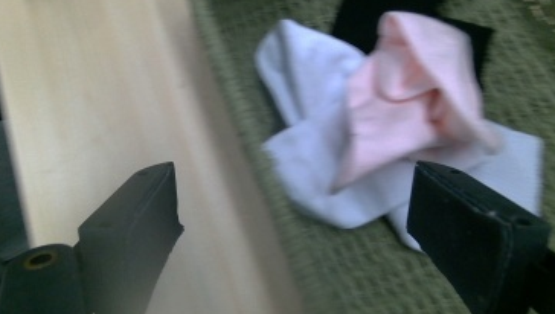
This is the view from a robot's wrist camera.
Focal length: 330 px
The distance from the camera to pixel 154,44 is 0.282 metres.
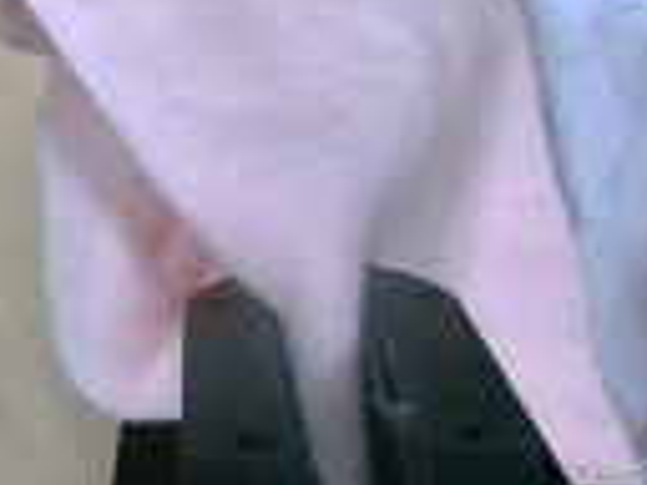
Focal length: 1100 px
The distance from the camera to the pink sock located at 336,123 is 0.126 metres.
